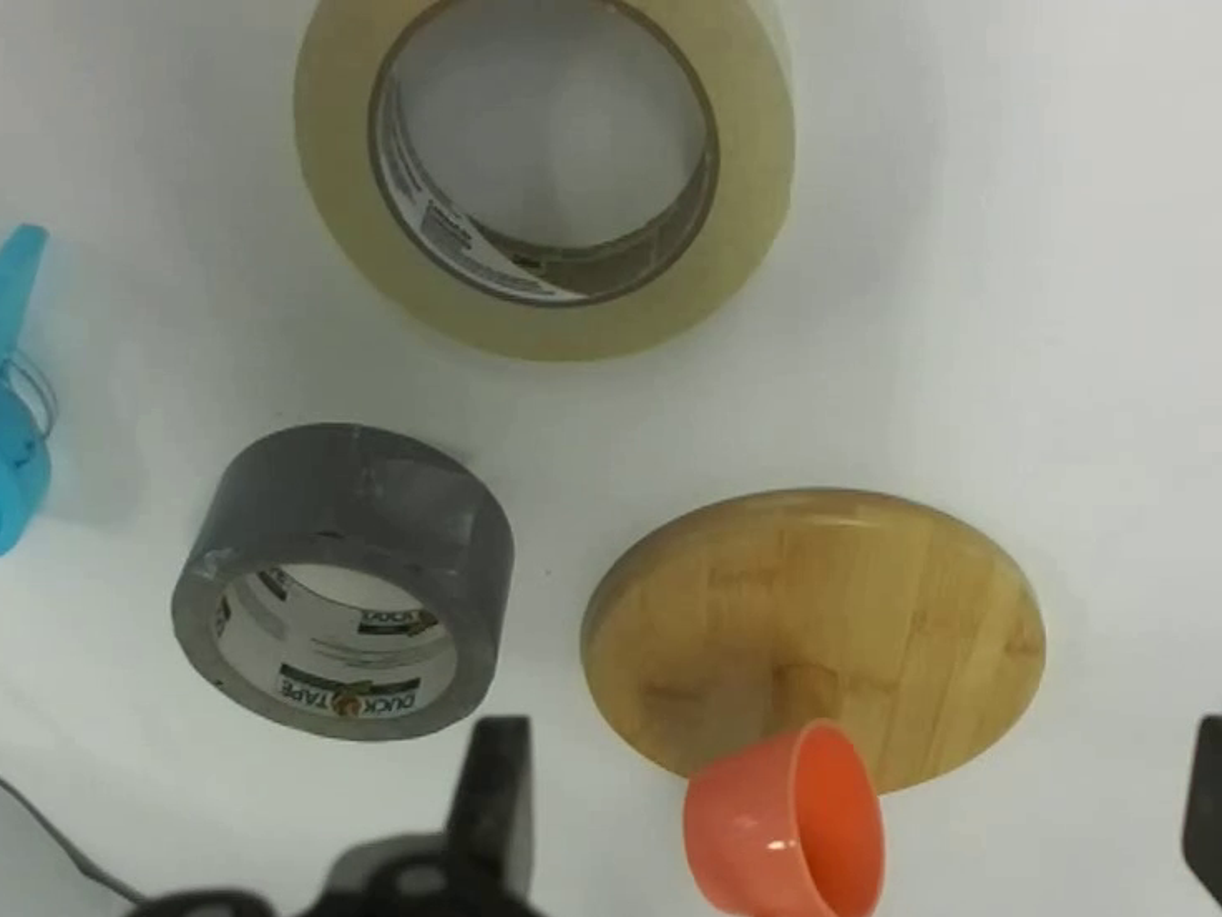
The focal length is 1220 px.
> How much jaw opening does the grey tape roll at pixel (389, 653) require? (in cm)
9.5
> Distance of the grey tape roll at pixel (389, 653) from the lens? (in cm)
42.5
> Which one is more in the foreground, the orange cup at pixel (781, 811) or the wooden stand at pixel (809, 603)?
orange cup
